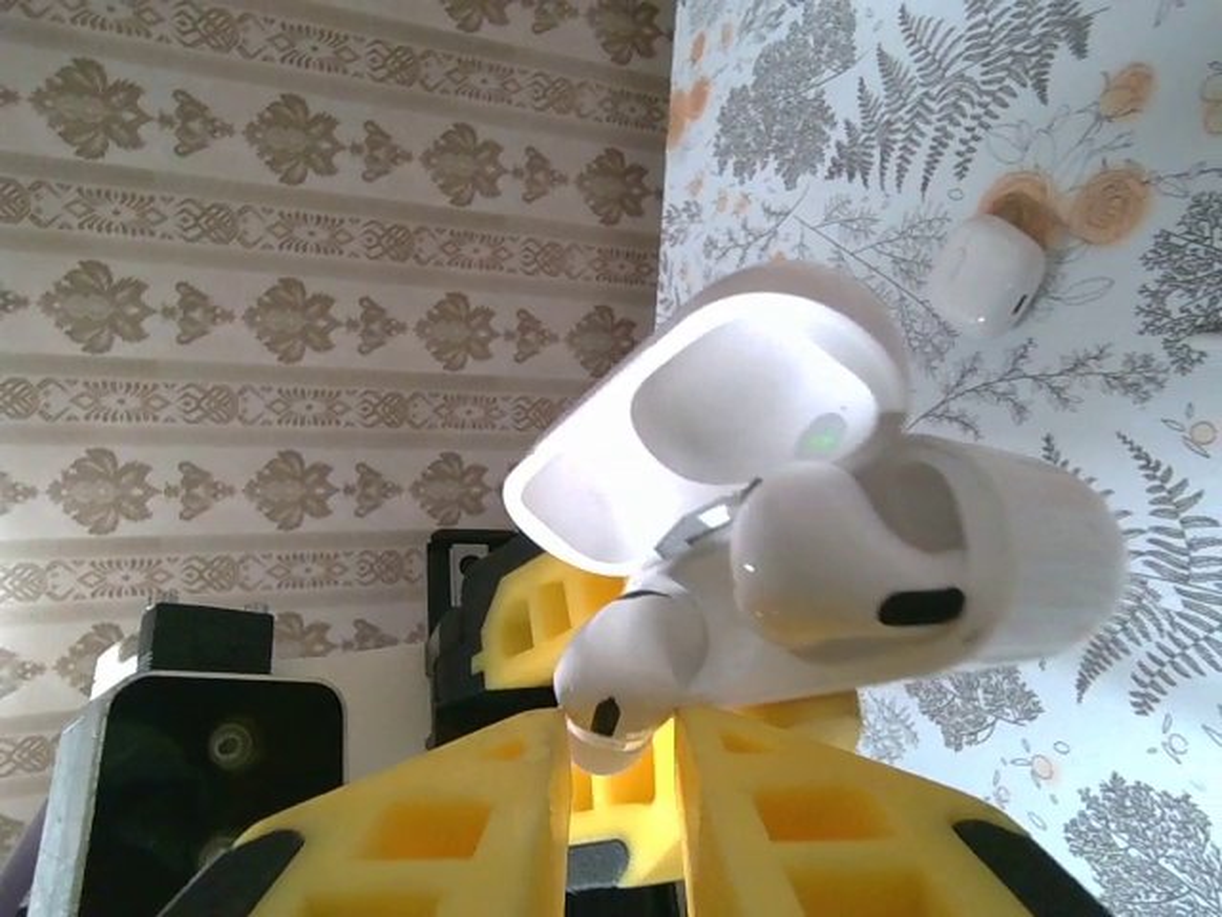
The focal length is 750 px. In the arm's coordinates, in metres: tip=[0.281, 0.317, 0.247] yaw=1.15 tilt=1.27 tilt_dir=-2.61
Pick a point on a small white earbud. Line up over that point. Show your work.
Small white earbud: pixel (986, 276)
Where the gripper would land: (626, 742)
Gap right in the image ≈ -0.122 m (as if seen from straight overhead; perspective puts the point's pixel right of the landing spot)
Gap up in the image ≈ 0.136 m
Image right, in the arm's axes = (cos(yaw), sin(yaw)) = (cos(1.15), sin(1.15)) = (0.408, 0.913)
Image up, in the arm's axes = (-sin(yaw), cos(yaw)) = (-0.913, 0.408)
Move = gap right * image right + gap up * image up = -0.122 * (0.408, 0.913) + 0.136 * (-0.913, 0.408) = (-0.174, -0.056) m
Goal = tip + move = (0.281, 0.317) + (-0.174, -0.056) = (0.107, 0.261) m
Length of the move = sqrt((-0.174)^2 + (-0.056)^2) = 0.183 m
Lined up before moving (within 0.02 m)? 0.183 >= 0.02, so no
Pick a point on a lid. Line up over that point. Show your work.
Lid: pixel (732, 396)
Where the gripper would land: (626, 742)
Gap right in the image ≈ 0.010 m
Gap up in the image ≈ 0.043 m
Image right, in the arm's axes = (cos(yaw), sin(yaw)) = (cos(1.15), sin(1.15)) = (0.408, 0.913)
Image up, in the arm's axes = (-sin(yaw), cos(yaw)) = (-0.913, 0.408)
Move = gap right * image right + gap up * image up = 0.010 * (0.408, 0.913) + 0.043 * (-0.913, 0.408) = (-0.035, 0.027) m
Goal = tip + move = (0.281, 0.317) + (-0.035, 0.027) = (0.246, 0.344) m
Length of the move = sqrt((-0.035)^2 + 0.027^2) = 0.044 m
Lined up before moving (within 0.02 m)? 0.044 >= 0.02, so no
